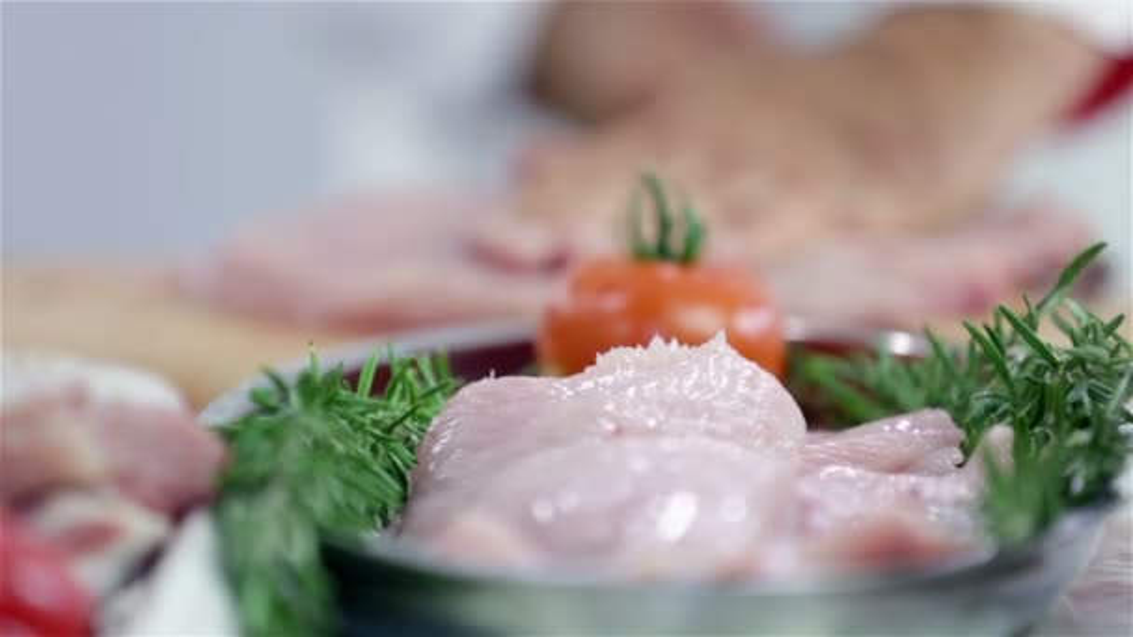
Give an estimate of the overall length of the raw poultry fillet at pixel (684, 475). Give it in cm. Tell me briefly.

It comes to about 14.7cm.

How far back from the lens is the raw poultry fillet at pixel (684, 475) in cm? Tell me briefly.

Looks like 66.8cm.

